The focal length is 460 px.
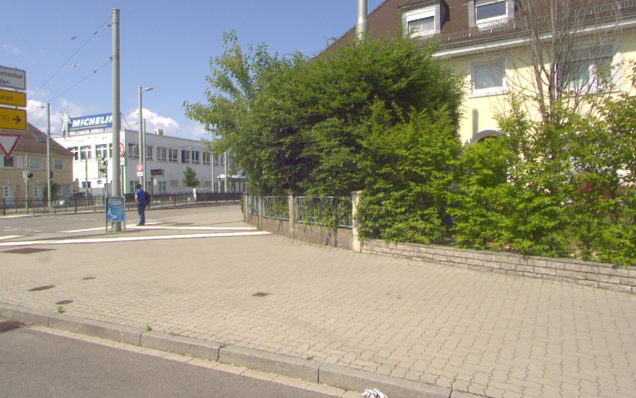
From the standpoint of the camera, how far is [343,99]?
9.85m

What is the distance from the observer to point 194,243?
474 inches

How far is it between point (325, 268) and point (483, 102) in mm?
11898

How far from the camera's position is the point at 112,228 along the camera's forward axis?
1758cm

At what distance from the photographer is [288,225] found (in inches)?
508

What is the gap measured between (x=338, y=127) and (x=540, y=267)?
15.8ft

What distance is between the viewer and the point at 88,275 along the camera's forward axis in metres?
7.52

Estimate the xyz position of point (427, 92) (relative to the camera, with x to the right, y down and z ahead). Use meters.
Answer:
(2.58, -2.44, 11.14)

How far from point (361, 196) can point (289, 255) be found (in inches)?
74.9

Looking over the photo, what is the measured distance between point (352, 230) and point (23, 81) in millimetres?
11033

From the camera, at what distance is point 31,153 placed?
159ft

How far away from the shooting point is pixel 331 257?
9.19 meters

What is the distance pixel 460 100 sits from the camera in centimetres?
1442

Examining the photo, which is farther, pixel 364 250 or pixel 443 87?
pixel 443 87

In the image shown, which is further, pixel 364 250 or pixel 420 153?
pixel 364 250

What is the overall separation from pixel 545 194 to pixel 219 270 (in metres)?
5.25

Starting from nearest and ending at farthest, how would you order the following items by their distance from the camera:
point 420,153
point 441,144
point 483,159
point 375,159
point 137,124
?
point 483,159 → point 441,144 → point 420,153 → point 375,159 → point 137,124

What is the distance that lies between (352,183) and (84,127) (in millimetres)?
66637

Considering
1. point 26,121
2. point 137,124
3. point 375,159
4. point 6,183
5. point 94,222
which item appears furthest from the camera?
point 6,183

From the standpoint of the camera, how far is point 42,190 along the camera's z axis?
50.0 m

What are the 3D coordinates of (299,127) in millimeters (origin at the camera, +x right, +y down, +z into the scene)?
(-434, -1602, 10647)

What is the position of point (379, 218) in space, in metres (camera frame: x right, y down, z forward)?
(1.22, 0.38, 9.48)

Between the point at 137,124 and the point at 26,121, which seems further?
the point at 137,124
